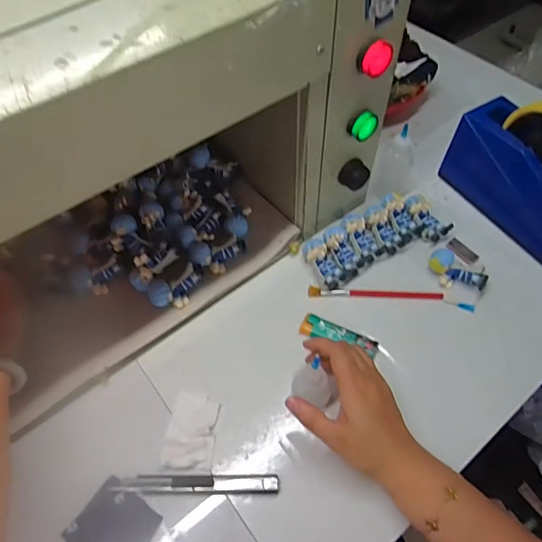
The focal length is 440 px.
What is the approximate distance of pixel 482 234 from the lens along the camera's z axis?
52.8 centimetres

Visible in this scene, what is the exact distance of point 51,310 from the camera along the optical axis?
0.446 metres

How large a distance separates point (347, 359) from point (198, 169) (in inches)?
11.47

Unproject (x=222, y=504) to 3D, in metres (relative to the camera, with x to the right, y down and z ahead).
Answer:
(-0.041, 0.198, 0.374)

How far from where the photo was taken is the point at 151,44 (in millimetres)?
252

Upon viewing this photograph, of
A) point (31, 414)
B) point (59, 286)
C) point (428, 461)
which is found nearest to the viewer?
point (428, 461)

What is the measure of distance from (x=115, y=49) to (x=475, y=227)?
444mm

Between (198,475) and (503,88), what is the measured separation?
66.1cm

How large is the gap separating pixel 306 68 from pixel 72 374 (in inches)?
13.55

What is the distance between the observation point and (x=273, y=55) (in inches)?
11.89

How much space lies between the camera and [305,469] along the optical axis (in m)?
0.384

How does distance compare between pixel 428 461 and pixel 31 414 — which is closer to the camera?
pixel 428 461

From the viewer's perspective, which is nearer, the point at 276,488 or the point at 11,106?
the point at 11,106

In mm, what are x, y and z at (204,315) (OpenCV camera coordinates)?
(-70, 48, 470)

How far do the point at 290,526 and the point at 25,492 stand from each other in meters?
0.224

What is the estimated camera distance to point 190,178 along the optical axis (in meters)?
0.518

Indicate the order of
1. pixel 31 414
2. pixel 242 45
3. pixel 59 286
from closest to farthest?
1. pixel 242 45
2. pixel 31 414
3. pixel 59 286

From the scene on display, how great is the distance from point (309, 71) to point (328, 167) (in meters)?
0.125

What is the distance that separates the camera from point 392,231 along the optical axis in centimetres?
50.2

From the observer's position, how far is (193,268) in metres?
0.458

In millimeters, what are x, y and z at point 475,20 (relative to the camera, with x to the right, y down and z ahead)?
(425, -519, 914)

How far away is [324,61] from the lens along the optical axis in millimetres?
340

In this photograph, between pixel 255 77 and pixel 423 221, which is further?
pixel 423 221
